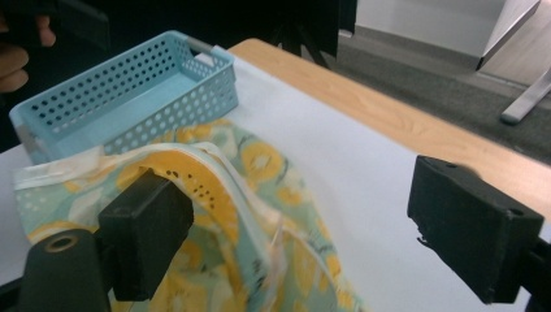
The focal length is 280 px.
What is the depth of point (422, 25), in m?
1.494
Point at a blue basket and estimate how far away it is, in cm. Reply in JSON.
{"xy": [157, 90], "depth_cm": 55.1}
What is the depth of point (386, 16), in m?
1.614
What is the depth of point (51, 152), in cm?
41.0
